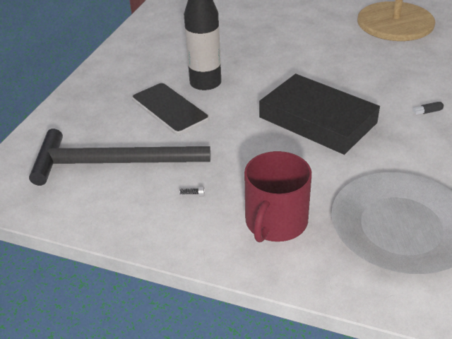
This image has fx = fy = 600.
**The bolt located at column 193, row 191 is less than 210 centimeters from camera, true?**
Yes

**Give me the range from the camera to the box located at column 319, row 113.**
Around 98.1 centimeters

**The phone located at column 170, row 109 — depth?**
Around 105.3 centimeters

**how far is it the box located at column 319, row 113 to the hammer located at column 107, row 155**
Around 34.6 centimeters

